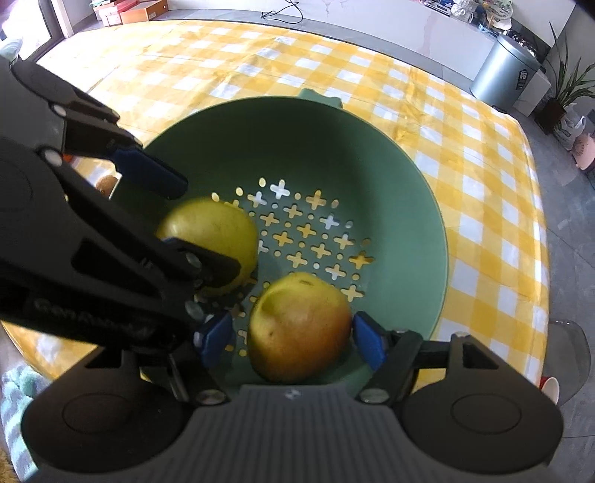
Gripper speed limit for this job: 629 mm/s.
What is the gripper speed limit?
629 mm/s
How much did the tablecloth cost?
I can't tell the tablecloth's price from a photo.
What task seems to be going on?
The gripper seems to be picking up or placing fruit in a green colander.
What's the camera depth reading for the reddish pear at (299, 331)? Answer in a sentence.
The camera is separated from the reddish pear at (299, 331) by 12 centimetres.
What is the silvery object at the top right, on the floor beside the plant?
It looks like a cylindrical metallic trash bin.
